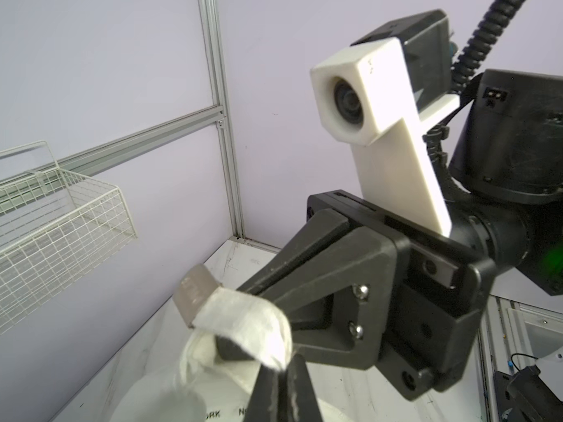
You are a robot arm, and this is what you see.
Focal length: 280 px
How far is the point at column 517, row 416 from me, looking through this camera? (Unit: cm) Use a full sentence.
The point at column 517, row 416 has a depth from the camera of 42.6 centimeters.

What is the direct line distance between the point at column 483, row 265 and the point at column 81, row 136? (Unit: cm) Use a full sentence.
A straight line from the point at column 483, row 265 to the point at column 81, row 136 would be 57.6 centimeters long.

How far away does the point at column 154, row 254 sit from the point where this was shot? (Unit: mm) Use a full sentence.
The point at column 154, row 254 appears at a camera distance of 684 millimeters.

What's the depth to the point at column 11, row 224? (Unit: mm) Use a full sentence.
The camera sees the point at column 11, row 224 at a depth of 412 millimeters.

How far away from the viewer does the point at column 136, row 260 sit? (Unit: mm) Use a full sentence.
Along the camera's viewing axis, the point at column 136, row 260 is 640 millimeters out.

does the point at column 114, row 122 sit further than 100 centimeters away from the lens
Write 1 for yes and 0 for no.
0

